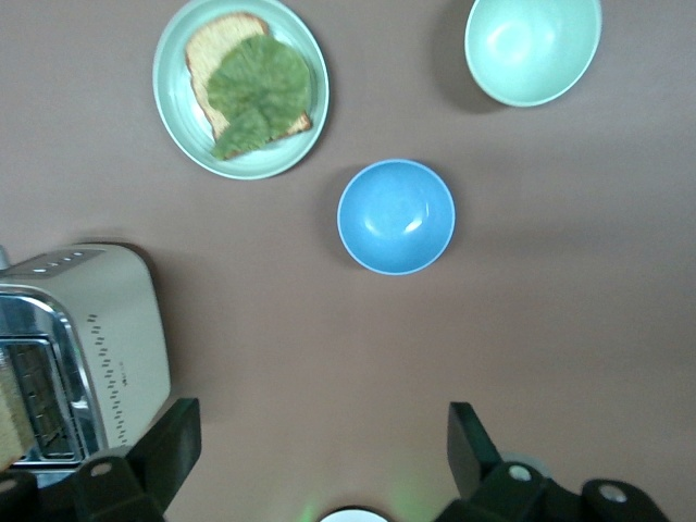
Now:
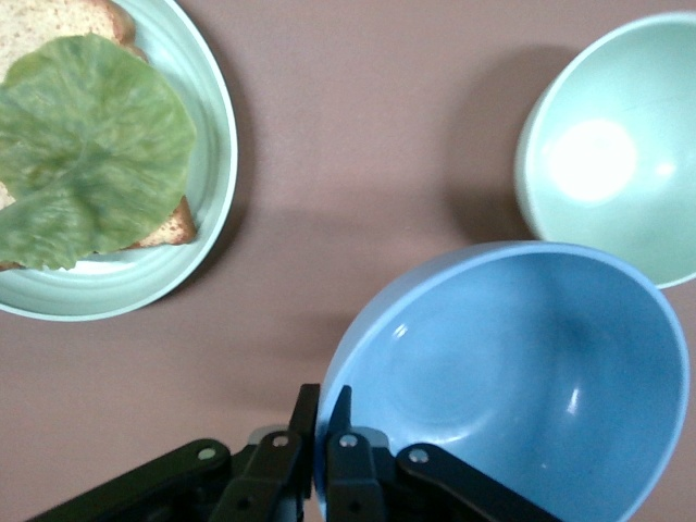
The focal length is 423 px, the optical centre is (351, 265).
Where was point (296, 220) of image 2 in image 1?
[359, 109]
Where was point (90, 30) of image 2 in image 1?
[255, 33]
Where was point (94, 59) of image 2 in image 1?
[260, 45]
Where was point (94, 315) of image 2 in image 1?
[272, 173]
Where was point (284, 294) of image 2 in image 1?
[360, 151]
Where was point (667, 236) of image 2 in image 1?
[557, 73]
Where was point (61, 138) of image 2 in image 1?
[247, 87]
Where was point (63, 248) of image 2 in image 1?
[257, 138]
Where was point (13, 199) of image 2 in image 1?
[228, 122]
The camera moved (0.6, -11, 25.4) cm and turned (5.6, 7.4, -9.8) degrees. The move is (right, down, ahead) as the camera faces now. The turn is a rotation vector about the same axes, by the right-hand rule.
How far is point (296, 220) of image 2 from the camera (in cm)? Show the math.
Match in image 1: (359, 109)
Lens distortion: small
With the camera's turn undone = (359, 109) rotated by (-5.6, -7.4, 9.8) degrees = (327, 153)
Disparity in y = 153 - 220 = -67 px
Pixels from centre = 153 - 265 = -112 px
Depth = (focal length × move down - pixels from centre × move ahead) / disparity = (423 × (-11) - (-112) × 25.4) / (-67) = (-4653 - (-2844.8)) / (-67) = -1808.2 / (-67) = 27.0 cm
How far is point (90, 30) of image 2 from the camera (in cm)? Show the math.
Match in image 1: (255, 33)
Lens distortion: small
With the camera's turn undone = (255, 33) rotated by (-5.6, -7.4, 9.8) degrees = (240, 61)
Disparity in x = 240 - 90 = 150 px
Pixels from centre = 240 - 351 = -111 px
Depth = (focal length × move right - pixels from centre × move ahead) / disparity = (423 × 0.6 - (-111) × 25.4) / 150 = (253.8 - (-2819.4)) / 150 = 3073.2 / 150 = 20.5 cm
